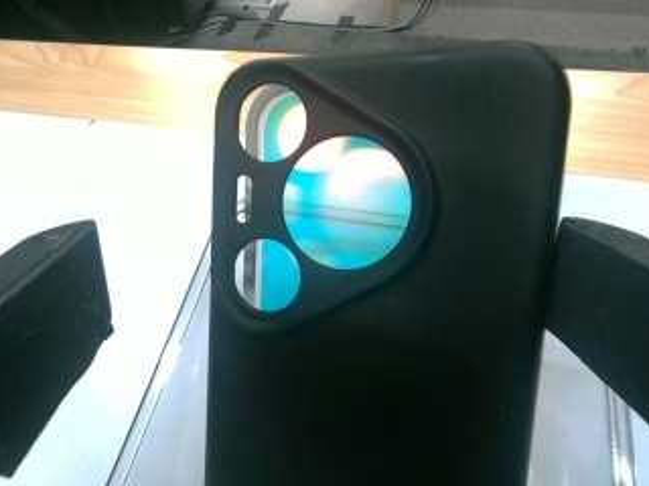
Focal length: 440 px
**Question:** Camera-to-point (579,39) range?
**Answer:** That's 124.5 centimetres.

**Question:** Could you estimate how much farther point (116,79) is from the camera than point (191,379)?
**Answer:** Approximately 14.9 centimetres.

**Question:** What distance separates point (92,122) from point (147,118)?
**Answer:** It comes to 3.9 centimetres.

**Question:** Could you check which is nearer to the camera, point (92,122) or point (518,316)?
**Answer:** I'd say point (518,316).

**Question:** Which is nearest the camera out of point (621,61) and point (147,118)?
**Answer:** That's point (147,118).

